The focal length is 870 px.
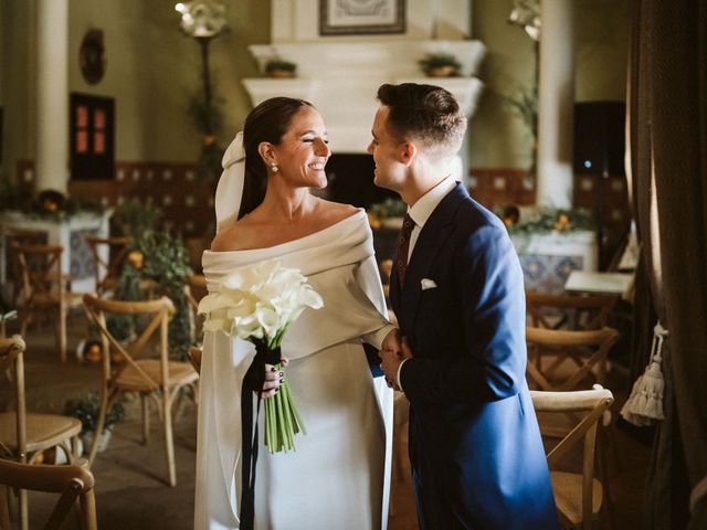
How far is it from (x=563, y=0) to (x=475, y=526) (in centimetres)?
710

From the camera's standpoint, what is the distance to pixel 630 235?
6.67 m

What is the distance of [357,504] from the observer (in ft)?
7.16

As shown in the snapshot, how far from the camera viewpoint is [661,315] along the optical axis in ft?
10.4

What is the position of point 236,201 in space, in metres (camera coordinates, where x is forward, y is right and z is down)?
(2.38, -0.32, -0.17)

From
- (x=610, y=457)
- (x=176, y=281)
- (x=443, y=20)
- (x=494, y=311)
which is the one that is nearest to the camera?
(x=494, y=311)

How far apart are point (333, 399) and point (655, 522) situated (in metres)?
1.51

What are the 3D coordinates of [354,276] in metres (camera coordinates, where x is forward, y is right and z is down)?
(2.24, 0.00, 0.03)

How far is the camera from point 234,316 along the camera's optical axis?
6.13 ft

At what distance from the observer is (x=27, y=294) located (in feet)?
22.0

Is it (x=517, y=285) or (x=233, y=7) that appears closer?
(x=517, y=285)

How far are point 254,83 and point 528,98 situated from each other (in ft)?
10.2

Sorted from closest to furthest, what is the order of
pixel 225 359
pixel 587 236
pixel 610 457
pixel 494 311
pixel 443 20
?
pixel 494 311 → pixel 225 359 → pixel 610 457 → pixel 587 236 → pixel 443 20

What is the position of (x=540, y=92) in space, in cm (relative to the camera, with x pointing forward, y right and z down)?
(817, 175, -162)

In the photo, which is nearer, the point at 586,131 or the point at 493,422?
the point at 493,422

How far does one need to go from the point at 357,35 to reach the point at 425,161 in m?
8.50

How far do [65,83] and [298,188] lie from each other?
23.8 feet

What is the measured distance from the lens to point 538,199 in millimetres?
8188

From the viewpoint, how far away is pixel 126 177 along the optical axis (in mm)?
11039

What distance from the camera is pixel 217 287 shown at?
2215mm

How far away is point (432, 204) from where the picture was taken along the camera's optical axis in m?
1.88

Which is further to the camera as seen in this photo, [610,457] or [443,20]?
[443,20]

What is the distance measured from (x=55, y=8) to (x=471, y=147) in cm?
468
